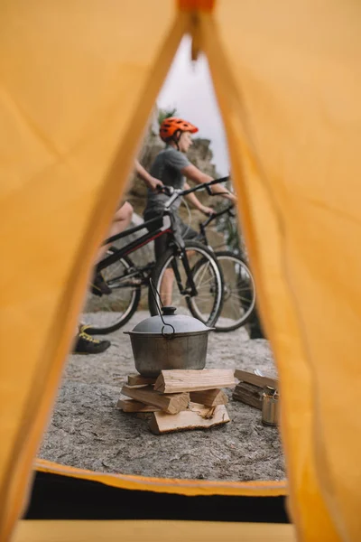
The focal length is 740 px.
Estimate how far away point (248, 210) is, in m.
1.497
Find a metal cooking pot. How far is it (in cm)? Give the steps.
Position in the image: (169, 342)
Edges: (132, 348), (208, 337)
Span in the image = √((208 − 132)² + (348 − 337)²) = 77 px
Real span ≈ 25.6 cm
Depth = focal length × real span ÷ span in the image = 740 × 25.6 ÷ 77 = 246.0 cm
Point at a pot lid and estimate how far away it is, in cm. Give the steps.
Position in the image: (170, 323)
Edges: (136, 324), (210, 328)
Span in the image = √((210 − 136)² + (328 − 324)²) = 74 px
Real span ≈ 25.0 cm
Depth = focal length × real span ÷ span in the image = 740 × 25.0 ÷ 74 = 250.0 cm
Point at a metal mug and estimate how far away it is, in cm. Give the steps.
Position in the image: (270, 406)
Edges: (270, 386), (270, 425)
Span in the image = 425 − 386 = 39 px
Real span ≈ 12.7 cm
Depth = focal length × real span ÷ span in the image = 740 × 12.7 ÷ 39 = 241.0 cm
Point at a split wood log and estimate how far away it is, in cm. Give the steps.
Position in the image: (194, 379)
Edges: (155, 382), (234, 377)
Span in the image = √((234 − 155)² + (382 − 377)²) = 79 px
Real span ≈ 25.3 cm
Depth = focal length × real span ÷ span in the image = 740 × 25.3 ÷ 79 = 237.0 cm
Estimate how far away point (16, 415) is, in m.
1.424
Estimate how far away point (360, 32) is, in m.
1.515
